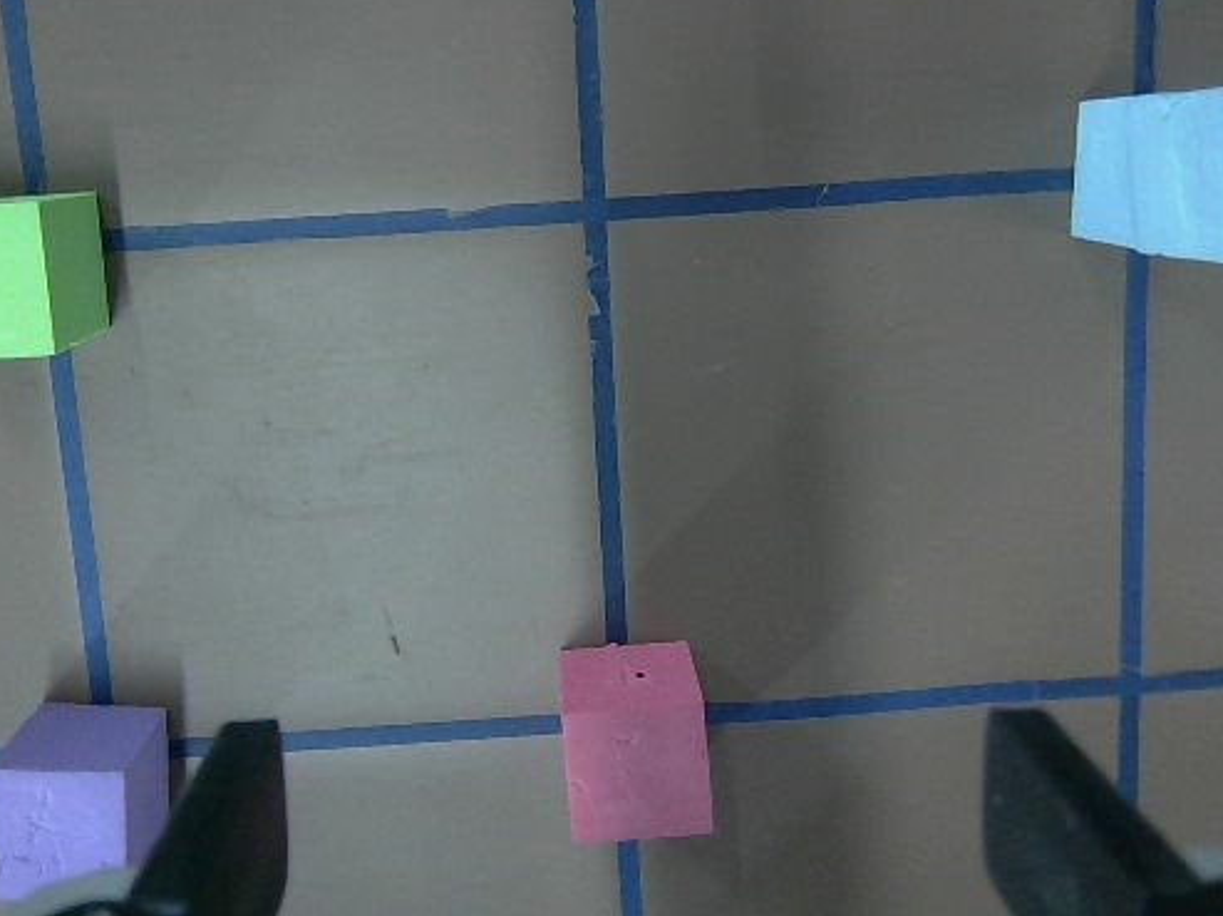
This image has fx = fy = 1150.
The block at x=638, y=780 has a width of 0.059 m.
